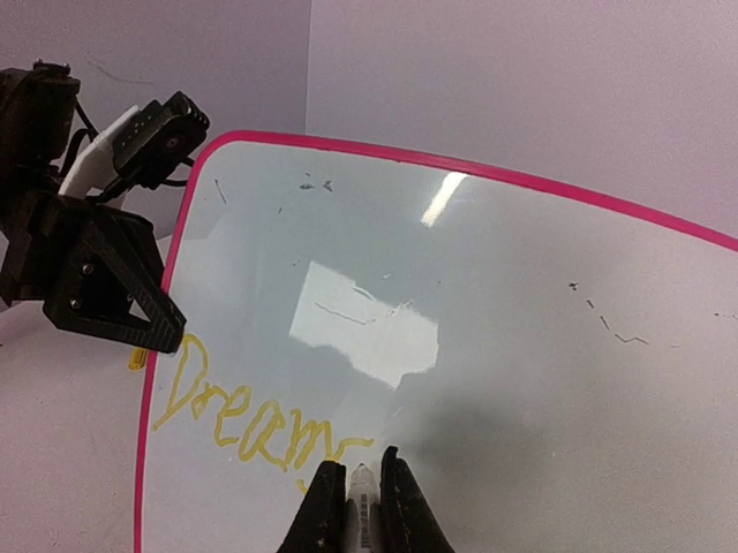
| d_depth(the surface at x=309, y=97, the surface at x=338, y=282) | 59.4 cm |
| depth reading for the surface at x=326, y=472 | 8.4 cm |
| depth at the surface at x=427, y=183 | 16.3 cm |
